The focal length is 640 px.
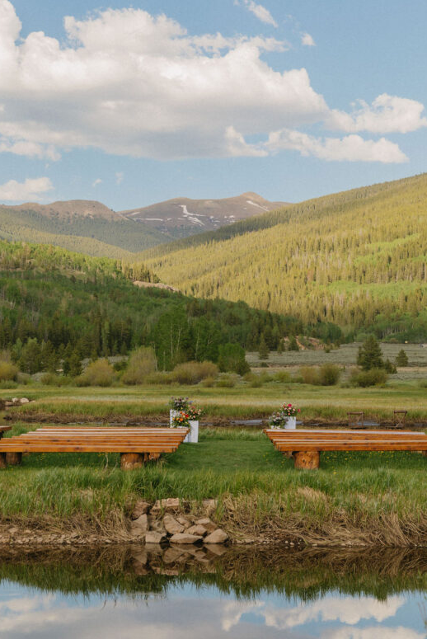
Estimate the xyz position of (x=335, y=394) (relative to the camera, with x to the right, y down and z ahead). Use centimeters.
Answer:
(954, 588, 4962)

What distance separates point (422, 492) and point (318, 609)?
4664 mm

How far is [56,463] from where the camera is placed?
16400mm

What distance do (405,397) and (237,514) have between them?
38.1 meters

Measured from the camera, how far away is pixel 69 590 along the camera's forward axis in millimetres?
10124

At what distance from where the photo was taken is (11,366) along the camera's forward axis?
7099cm

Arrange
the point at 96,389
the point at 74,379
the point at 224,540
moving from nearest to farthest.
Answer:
1. the point at 224,540
2. the point at 96,389
3. the point at 74,379

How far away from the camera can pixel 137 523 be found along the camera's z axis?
1287 cm

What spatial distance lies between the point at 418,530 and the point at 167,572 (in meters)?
5.21

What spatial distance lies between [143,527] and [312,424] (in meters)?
21.8

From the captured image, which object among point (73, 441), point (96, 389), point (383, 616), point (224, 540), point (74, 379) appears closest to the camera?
point (383, 616)

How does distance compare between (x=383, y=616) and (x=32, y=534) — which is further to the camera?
(x=32, y=534)

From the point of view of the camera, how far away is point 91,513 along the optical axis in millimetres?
12933

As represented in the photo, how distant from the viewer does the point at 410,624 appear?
8777 millimetres

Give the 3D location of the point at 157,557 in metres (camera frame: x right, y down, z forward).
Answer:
(-1.03, 4.40, 11.70)

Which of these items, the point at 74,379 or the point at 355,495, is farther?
the point at 74,379

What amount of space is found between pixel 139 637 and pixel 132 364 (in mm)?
64325

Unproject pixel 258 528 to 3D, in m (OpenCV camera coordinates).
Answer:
(0.91, 4.24, 12.82)

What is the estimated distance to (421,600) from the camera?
9.68 metres

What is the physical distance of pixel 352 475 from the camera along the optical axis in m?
14.1

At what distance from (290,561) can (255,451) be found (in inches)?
266

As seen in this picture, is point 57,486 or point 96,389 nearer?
point 57,486

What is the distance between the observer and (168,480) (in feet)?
45.3
